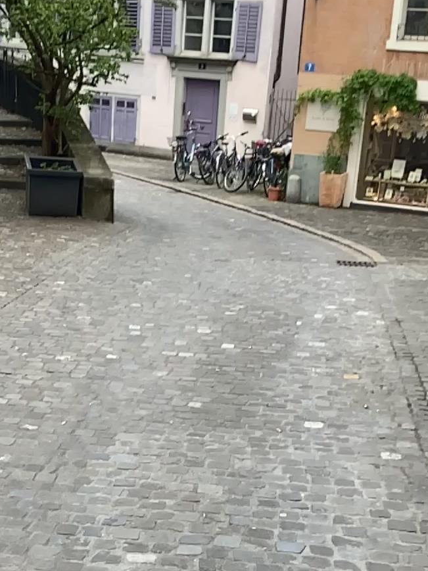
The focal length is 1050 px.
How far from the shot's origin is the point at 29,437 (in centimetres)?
456

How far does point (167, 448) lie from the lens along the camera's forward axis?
454cm

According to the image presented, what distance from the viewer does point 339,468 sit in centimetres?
442

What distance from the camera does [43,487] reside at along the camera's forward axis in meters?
4.07
